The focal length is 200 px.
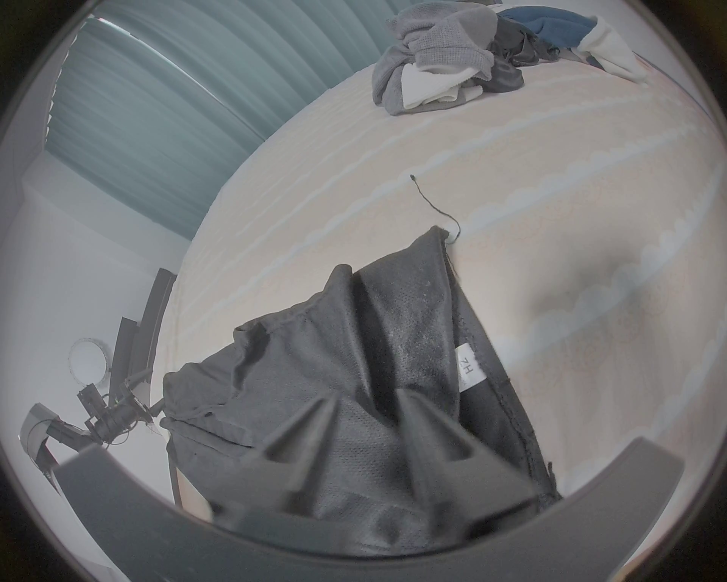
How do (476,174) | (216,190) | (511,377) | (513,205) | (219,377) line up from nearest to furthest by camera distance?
1. (511,377)
2. (513,205)
3. (476,174)
4. (219,377)
5. (216,190)

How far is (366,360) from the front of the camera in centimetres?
12.8

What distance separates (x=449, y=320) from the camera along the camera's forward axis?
10.6cm

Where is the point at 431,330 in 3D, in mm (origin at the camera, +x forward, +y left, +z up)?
(112, -41, -23)

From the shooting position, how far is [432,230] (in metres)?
0.117

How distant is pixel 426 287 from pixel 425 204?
0.066 m

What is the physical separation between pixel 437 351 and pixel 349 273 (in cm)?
8.5

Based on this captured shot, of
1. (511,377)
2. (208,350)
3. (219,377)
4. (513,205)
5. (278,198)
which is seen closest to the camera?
(511,377)

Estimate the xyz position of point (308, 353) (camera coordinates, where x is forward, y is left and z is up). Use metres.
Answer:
(0.156, 0.045, -0.052)

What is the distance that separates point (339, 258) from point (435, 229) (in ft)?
0.270

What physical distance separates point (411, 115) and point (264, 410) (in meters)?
0.375

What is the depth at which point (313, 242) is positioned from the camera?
19.5cm

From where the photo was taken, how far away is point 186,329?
371 millimetres

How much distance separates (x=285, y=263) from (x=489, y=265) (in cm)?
19.3

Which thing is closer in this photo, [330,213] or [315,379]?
[315,379]

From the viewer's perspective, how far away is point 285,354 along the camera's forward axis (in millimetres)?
171

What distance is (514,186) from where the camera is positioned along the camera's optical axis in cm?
10.5

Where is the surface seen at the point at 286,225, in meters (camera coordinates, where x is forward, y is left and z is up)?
(0.244, 0.101, 0.087)

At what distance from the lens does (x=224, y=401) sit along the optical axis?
0.178 meters

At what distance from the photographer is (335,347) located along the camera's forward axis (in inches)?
5.58

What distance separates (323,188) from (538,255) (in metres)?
0.232

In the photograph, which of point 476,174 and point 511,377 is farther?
point 476,174

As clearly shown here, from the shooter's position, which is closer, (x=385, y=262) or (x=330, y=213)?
(x=385, y=262)
